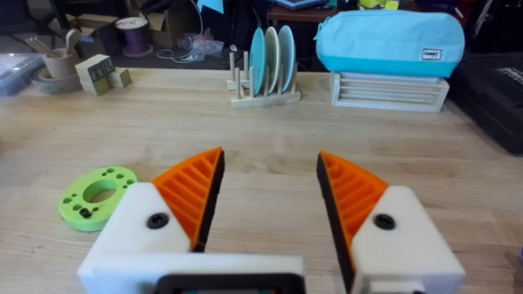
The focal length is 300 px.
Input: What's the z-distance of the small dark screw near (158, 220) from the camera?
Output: 123 millimetres.
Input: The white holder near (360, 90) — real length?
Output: 185 millimetres.
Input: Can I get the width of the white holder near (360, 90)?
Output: 56 millimetres.
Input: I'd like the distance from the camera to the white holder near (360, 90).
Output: 518 millimetres.
